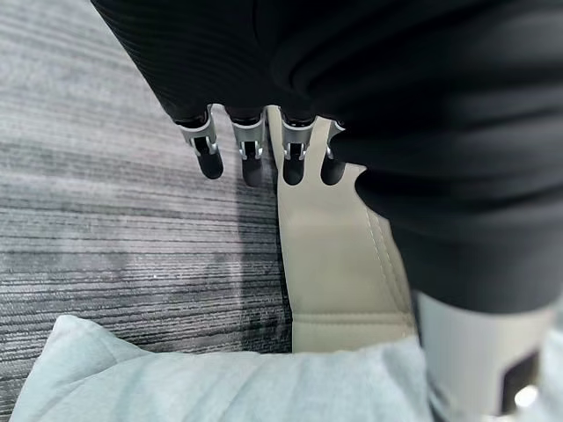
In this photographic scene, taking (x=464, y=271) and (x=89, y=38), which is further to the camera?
(x=89, y=38)

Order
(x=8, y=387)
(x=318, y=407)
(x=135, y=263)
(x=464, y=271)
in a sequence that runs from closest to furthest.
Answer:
(x=464, y=271) → (x=318, y=407) → (x=8, y=387) → (x=135, y=263)

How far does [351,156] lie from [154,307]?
396 millimetres

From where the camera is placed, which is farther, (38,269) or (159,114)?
(159,114)

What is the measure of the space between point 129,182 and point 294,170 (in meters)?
0.340

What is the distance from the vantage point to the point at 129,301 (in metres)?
0.371

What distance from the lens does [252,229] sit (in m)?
0.512

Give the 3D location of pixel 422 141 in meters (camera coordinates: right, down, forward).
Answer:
(0.025, -0.016, 0.051)

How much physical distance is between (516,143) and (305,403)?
15.7cm

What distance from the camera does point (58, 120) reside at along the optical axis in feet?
1.311

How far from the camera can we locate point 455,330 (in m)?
0.078

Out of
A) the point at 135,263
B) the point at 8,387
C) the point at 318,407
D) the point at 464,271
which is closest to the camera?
the point at 464,271

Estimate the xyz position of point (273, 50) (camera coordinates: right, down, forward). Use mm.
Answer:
(-3, -39, 60)

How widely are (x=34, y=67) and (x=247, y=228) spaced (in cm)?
39.9

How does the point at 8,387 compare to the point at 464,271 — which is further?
the point at 8,387

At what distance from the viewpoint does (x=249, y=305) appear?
456mm

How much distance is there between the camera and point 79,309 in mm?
340

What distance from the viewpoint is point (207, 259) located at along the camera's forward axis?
1.466ft

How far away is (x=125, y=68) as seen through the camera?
1.586 ft

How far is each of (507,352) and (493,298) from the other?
0.075 ft

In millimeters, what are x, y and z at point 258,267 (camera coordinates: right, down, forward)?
(-53, 73, 491)

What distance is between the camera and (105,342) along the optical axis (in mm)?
282
